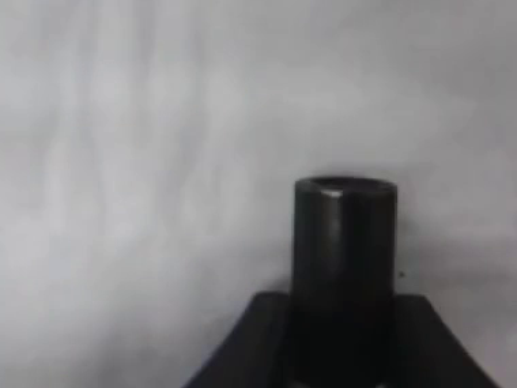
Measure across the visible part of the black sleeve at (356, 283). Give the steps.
Real size: about 1.8 cm
Edges: (292, 281), (394, 285)
Apparent size = sqrt((394 - 292)^2 + (285 - 281)^2) = 102 px
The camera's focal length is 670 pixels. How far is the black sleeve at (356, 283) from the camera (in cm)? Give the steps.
Distance from the camera = focal length * real size / apparent size = 670 * 1.8 / 102 = 11.8 cm
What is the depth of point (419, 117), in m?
0.126
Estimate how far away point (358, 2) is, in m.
0.123
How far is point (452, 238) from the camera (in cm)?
12.9
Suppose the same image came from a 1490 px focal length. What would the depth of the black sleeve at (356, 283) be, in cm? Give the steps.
Distance from the camera = focal length * real size / apparent size = 1490 * 1.8 / 102 = 26.3 cm
